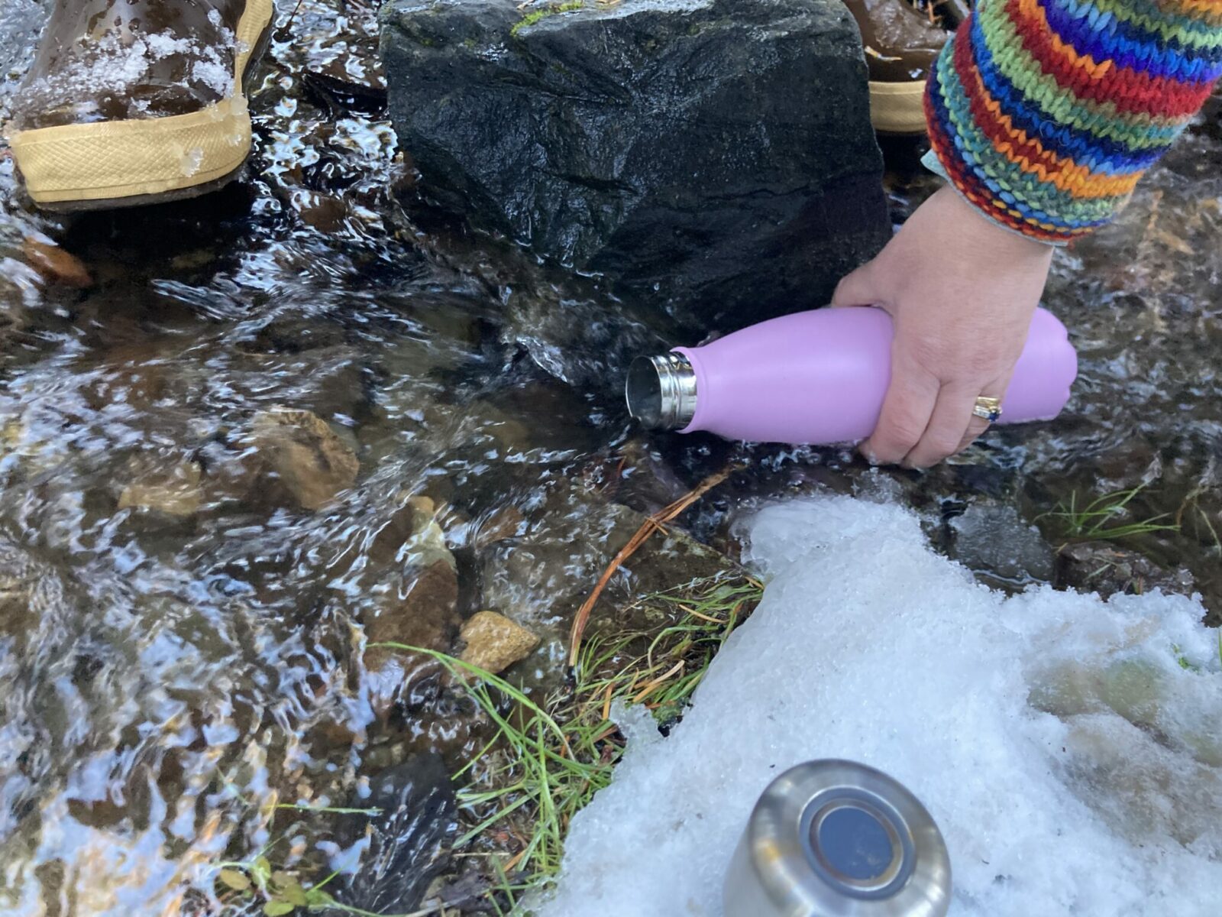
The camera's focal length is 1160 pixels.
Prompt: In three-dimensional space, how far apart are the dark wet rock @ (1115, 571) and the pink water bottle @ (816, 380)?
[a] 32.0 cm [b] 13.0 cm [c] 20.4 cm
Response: c

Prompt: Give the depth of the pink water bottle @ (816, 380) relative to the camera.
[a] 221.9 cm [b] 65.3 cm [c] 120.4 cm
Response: b

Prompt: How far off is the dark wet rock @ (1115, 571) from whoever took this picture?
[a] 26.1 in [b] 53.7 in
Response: a

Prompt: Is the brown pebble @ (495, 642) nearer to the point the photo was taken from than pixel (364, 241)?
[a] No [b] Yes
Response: b

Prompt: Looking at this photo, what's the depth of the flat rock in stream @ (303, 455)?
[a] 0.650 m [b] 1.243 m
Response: a

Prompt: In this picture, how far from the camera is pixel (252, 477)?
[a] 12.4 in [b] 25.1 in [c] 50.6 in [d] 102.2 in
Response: b

